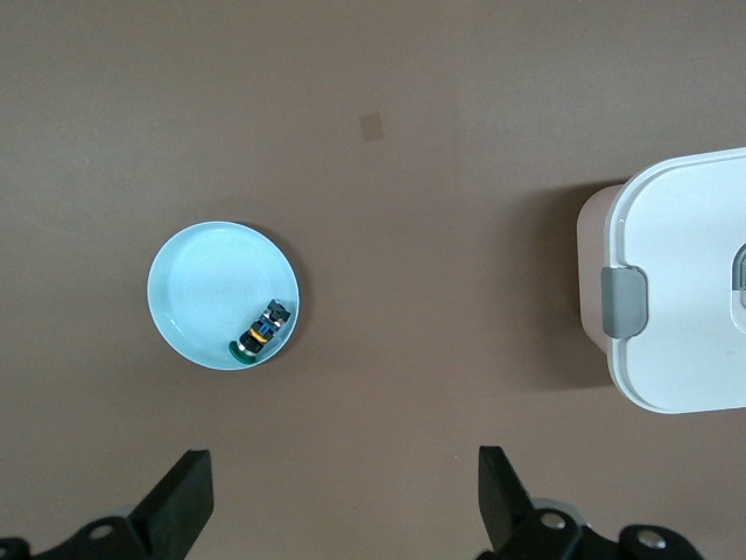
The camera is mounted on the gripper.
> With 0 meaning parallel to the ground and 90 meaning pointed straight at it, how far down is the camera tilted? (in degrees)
80°
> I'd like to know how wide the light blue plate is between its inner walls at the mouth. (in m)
0.176 metres
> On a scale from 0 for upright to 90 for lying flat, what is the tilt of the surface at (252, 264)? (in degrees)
88°
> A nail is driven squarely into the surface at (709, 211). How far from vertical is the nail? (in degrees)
1°
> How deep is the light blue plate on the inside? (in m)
0.016 metres
